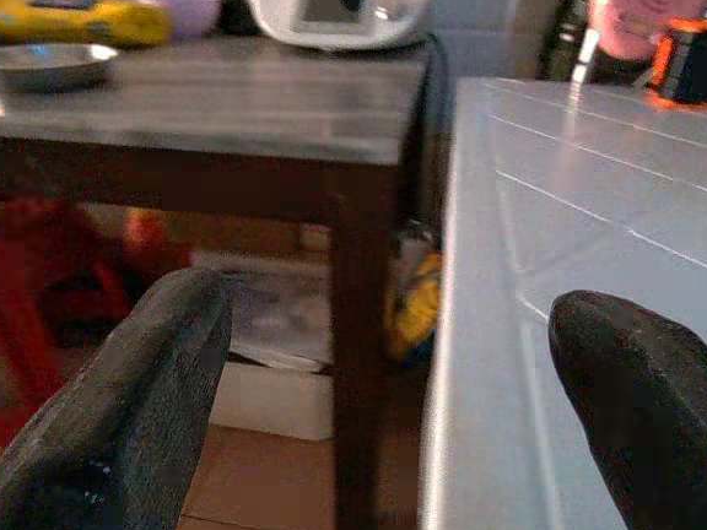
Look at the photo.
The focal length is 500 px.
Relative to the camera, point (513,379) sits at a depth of 7 inches.
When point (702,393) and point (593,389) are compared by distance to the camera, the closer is point (702,393).
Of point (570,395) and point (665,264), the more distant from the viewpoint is point (665,264).
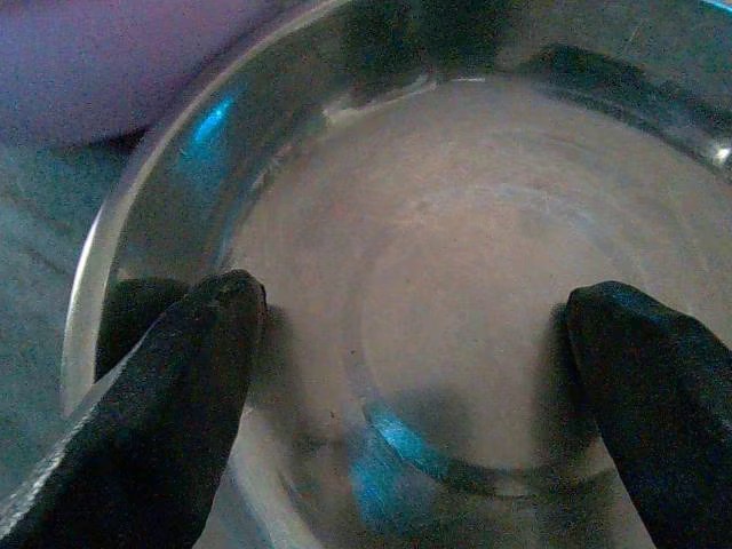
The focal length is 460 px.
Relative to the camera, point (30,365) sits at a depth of 4 inches.
